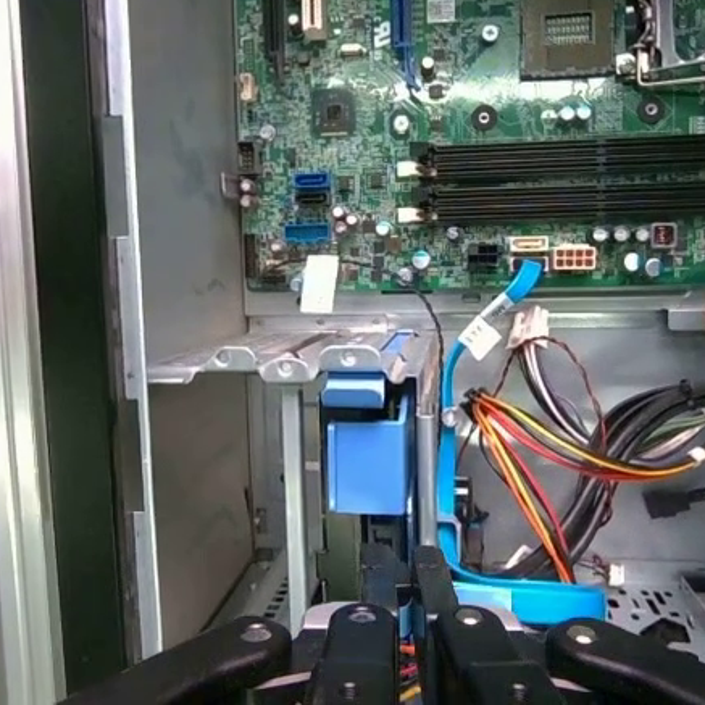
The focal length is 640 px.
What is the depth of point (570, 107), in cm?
28.8
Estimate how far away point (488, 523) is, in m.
0.333
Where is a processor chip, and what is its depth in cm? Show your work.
Position in the image: (568, 18)
Edges: (523, 33), (613, 33)
Span in the image = 613 - 523 = 90 px
Physical span ~ 4.0 cm
Depth = focal length * physical span / span in the image = 640 * 4.0 / 90 = 28.4 cm
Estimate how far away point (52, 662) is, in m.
0.381
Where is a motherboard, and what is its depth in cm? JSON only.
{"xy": [457, 115], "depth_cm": 30.2}
